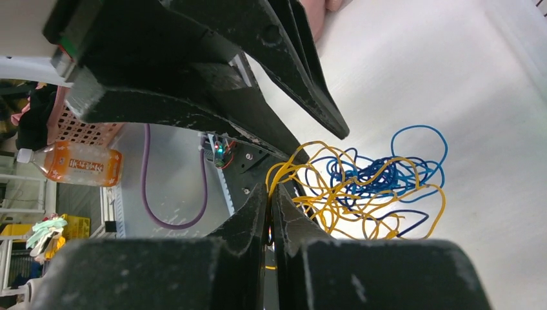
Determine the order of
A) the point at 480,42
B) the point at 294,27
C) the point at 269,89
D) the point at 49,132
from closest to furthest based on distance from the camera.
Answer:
the point at 294,27, the point at 480,42, the point at 269,89, the point at 49,132

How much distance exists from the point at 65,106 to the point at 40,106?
2.16 inches

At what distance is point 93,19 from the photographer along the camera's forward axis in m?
0.083

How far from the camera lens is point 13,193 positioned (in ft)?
12.795

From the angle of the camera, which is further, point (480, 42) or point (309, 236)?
point (480, 42)

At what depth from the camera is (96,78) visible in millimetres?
91

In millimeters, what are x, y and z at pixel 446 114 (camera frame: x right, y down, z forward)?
(179, -42, 284)

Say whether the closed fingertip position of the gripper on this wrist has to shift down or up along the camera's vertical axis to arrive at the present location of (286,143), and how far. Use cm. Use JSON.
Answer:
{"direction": "up", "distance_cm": 2.4}

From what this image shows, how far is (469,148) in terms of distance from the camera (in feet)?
0.872

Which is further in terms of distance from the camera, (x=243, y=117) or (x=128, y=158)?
(x=128, y=158)

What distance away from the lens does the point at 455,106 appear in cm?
28.0

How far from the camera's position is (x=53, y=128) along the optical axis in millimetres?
666

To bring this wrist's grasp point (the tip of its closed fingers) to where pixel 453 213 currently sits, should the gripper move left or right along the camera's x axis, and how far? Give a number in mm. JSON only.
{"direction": "right", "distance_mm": 175}

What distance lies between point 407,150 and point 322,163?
4.04 inches

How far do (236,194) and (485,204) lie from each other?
31.7cm

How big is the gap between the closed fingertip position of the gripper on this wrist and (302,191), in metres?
0.229

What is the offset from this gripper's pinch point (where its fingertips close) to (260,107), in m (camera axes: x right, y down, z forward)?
(-0.005, -0.045, 0.016)

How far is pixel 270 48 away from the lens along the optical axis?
0.357ft

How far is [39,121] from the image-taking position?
0.644 meters

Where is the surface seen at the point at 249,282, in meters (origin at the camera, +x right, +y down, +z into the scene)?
(-0.004, 0.025, 0.054)

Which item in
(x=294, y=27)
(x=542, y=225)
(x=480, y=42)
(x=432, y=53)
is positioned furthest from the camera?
(x=432, y=53)

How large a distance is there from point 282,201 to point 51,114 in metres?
0.757

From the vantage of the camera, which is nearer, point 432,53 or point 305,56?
point 305,56

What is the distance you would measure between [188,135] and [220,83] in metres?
0.446

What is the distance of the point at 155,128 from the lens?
0.661 meters

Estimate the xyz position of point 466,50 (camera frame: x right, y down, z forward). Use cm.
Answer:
(19.9, -10.8, 28.4)

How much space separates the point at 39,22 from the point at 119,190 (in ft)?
2.343
